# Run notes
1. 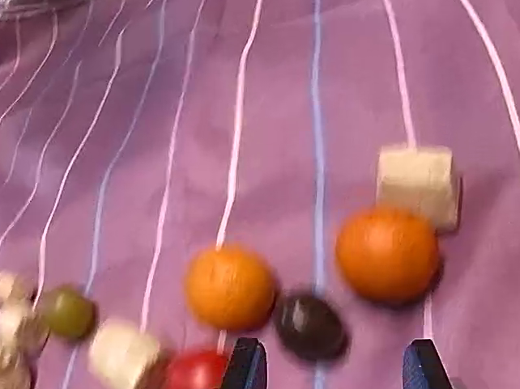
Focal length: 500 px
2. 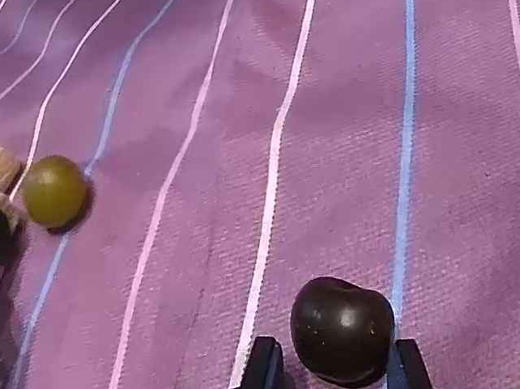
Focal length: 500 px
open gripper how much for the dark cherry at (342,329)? I'd say 2.5 centimeters.
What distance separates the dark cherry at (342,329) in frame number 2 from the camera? It's roughly 11.3 centimeters from the lens.
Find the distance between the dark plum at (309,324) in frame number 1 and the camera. About 16.4 centimeters.
